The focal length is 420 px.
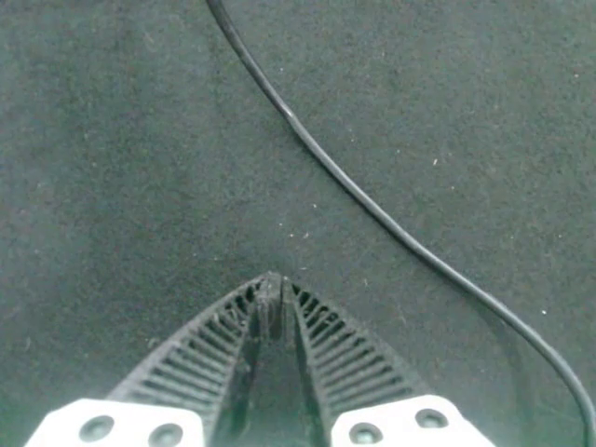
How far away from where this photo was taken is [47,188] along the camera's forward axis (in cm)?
14.7

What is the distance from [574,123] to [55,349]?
0.190 metres

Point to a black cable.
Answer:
(372, 209)

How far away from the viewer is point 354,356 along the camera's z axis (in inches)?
3.70

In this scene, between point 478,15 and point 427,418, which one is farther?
point 478,15

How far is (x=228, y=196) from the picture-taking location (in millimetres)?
144

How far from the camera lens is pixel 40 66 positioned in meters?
0.154

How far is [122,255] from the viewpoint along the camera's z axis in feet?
0.470

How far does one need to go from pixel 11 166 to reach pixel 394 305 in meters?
0.142

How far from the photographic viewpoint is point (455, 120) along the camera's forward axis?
5.68 inches

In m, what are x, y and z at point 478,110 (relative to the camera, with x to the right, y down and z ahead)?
(0.058, -0.039, 0.145)

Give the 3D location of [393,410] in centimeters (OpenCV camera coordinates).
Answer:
(1.5, 3.4, 7.7)

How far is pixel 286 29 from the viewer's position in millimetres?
151

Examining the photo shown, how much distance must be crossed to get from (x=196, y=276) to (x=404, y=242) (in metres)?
0.070

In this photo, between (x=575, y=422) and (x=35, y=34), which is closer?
(x=575, y=422)

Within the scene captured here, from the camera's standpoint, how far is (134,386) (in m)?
0.083

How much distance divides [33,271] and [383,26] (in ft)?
0.486

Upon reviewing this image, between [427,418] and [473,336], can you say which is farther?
[473,336]
